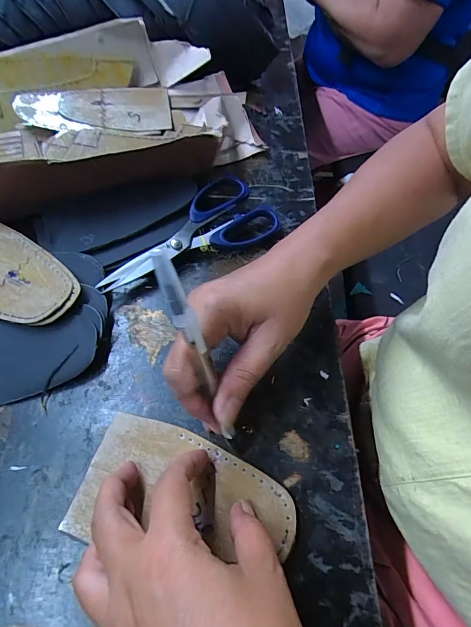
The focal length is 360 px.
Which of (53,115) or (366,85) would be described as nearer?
(53,115)

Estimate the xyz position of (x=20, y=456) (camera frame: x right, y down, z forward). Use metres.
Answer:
(-0.151, 0.101, 0.255)

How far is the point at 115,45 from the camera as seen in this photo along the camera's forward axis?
17.54 inches

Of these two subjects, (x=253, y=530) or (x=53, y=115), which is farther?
(x=53, y=115)

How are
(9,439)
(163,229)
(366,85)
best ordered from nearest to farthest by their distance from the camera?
(9,439) < (163,229) < (366,85)

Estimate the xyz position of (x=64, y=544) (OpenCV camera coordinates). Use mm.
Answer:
(-106, 144, 224)

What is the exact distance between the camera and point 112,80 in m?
0.461

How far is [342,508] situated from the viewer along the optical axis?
0.771ft

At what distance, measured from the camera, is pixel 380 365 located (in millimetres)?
315

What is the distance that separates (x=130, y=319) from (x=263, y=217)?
0.590 feet

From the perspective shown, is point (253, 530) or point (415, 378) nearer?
point (253, 530)

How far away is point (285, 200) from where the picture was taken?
1.362ft

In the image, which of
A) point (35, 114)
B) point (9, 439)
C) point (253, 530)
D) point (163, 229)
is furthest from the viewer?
point (35, 114)

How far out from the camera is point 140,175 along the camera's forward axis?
1.266 ft

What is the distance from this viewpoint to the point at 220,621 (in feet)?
0.457

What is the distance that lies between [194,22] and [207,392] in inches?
20.49

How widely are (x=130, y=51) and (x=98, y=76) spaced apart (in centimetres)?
5.0

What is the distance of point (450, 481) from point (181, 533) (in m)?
0.162

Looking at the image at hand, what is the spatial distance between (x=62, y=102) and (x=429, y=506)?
536 millimetres

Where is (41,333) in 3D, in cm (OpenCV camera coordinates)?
(-15.7, 1.7, 29.1)

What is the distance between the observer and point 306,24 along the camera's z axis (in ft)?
4.815

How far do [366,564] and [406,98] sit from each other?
0.884 metres

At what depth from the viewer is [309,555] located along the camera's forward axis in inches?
8.73
